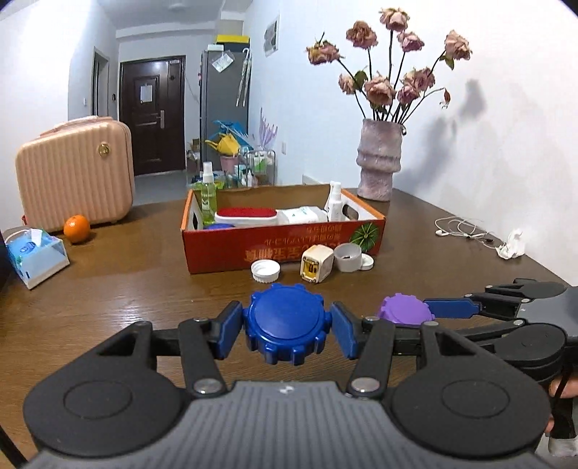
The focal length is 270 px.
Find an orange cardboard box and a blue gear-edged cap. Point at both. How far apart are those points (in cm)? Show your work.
Orange cardboard box: at (282, 246), depth: about 40.2 cm
Blue gear-edged cap: at (288, 323), depth: about 13.3 cm
Offset in the image plane: about 3.5 cm
Depth offset = 40.2 - 13.3 = 26.9 cm
Distance = sqrt(offset in the image plane^2 + depth offset^2) = sqrt(3.5^2 + 26.9^2) = 27.1 cm
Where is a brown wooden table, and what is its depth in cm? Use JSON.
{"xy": [109, 275], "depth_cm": 36.1}
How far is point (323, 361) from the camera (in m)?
0.26
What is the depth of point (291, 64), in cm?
168.1
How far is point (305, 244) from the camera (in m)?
0.41
